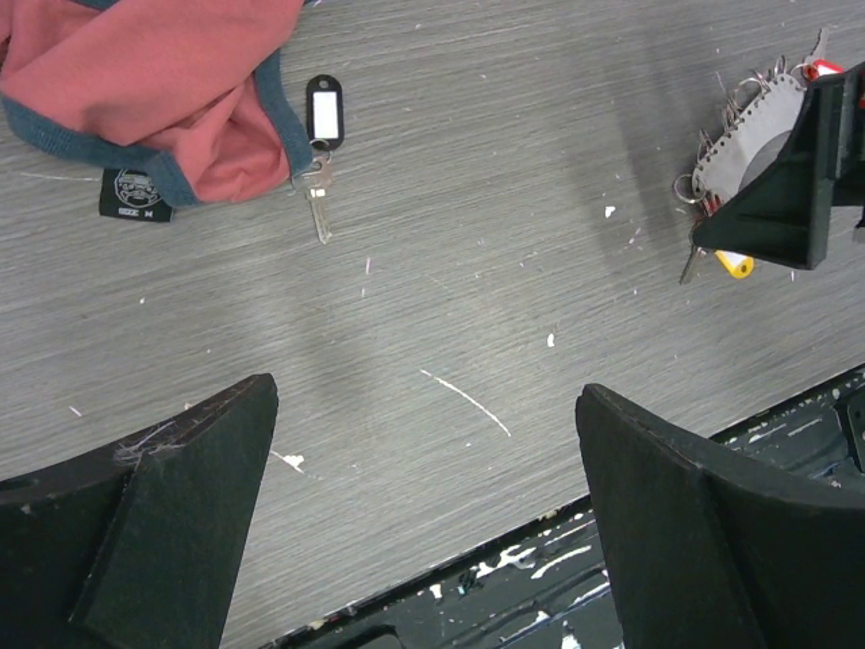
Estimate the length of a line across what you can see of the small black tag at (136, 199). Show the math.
Real span ≈ 2.7 cm
Endpoints: (134, 220), (140, 172)
Span in the image = √((140 - 134)² + (220 - 172)²) = 48 px
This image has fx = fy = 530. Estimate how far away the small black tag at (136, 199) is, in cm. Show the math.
Distance from the camera = focal length · real span / span in the image = 530 · 2.7 / 48 = 29.8 cm
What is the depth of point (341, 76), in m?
0.332
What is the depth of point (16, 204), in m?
0.280
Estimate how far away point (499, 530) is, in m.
0.360
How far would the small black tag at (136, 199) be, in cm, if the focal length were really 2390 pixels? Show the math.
Distance from the camera = focal length · real span / span in the image = 2390 · 2.7 / 48 = 134.4 cm
